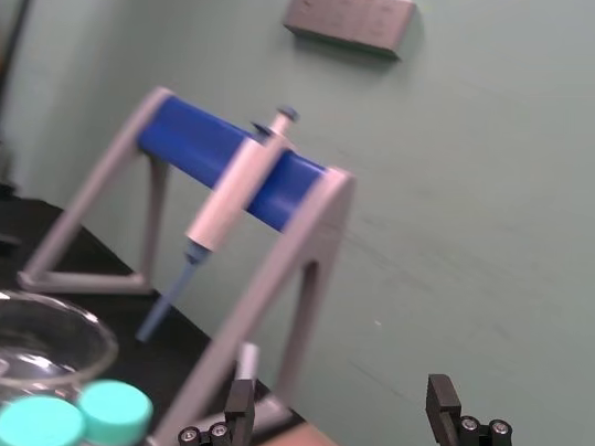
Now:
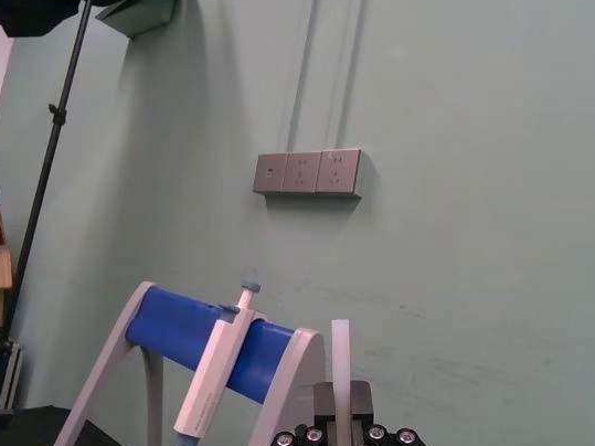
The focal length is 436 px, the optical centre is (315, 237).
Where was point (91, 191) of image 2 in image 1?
out of view
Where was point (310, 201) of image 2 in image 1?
[343, 50]
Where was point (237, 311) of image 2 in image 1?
[272, 136]
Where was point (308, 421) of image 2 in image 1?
[321, 258]
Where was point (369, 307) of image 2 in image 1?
[378, 176]
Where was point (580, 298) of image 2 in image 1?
[590, 213]
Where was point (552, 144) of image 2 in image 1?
out of view
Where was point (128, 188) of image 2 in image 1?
out of view
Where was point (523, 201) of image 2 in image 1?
[572, 103]
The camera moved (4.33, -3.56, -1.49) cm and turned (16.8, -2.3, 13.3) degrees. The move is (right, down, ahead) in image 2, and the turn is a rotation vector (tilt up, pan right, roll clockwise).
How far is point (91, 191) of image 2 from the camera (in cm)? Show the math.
Same point in image 1: out of view, so can't triangulate
Depth ≈ 147.3 cm
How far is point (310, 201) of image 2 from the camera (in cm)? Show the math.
Same point in image 1: (343, 50)
Lens distortion: small
Without the rotation = (343, 50) rotated by (-16.8, 2.3, -13.3) degrees = (331, 184)
Shift in x = 331 - 310 = 21 px
Pixels from centre = 331 - 315 = 16 px
Depth = (focal length · move right - pixels from centre · move ahead) / shift = (436 · 4.33 - 16 · (-1.49)) / 21 = (1887.88 - (-23.84)) / 21 = 1911.72 / 21 = 91.0 cm
